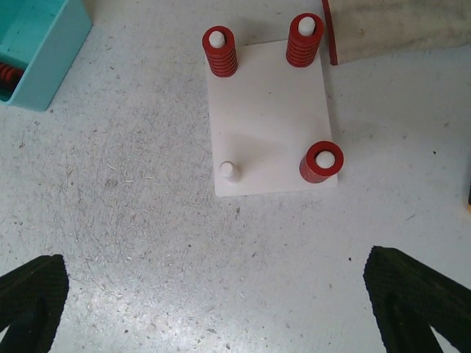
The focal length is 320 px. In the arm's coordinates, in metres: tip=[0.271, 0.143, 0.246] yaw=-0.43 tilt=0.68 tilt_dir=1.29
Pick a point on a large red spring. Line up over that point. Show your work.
Large red spring: at (302, 47)
Where the gripper would land: (240, 235)
Gap right in the picture: about 0.063 m
Gap up in the picture: about 0.170 m
Picture right, in the arm's axes = (cos(yaw), sin(yaw)) = (cos(-0.43), sin(-0.43)) = (0.909, -0.417)
Picture up, in the arm's axes = (-sin(yaw), cos(yaw)) = (0.417, 0.909)
Move = gap right * picture right + gap up * picture up = 0.063 * (0.909, -0.417) + 0.170 * (0.417, 0.909) = (0.128, 0.128) m
New position = tip + move = (0.271, 0.143) + (0.128, 0.128) = (0.399, 0.271) m
Length of the move = sqrt(0.128^2 + 0.128^2) = 0.181 m
Already lined up (within 0.02 m)? 0.181 >= 0.02, so no
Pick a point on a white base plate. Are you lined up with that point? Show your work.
White base plate: at (268, 110)
Where the gripper would land: (240, 235)
Gap right in the picture: about 0.032 m
Gap up in the picture: about 0.127 m
Picture right, in the arm's axes = (cos(yaw), sin(yaw)) = (cos(-0.43), sin(-0.43)) = (0.909, -0.417)
Picture up, in the arm's axes = (-sin(yaw), cos(yaw)) = (0.417, 0.909)
Move = gap right * picture right + gap up * picture up = 0.032 * (0.909, -0.417) + 0.127 * (0.417, 0.909) = (0.082, 0.102) m
New position = tip + move = (0.271, 0.143) + (0.082, 0.102) = (0.353, 0.245) m
Length of the move = sqrt(0.082^2 + 0.102^2) = 0.131 m
Lined up (within 0.02 m)? 0.131 >= 0.02, so no
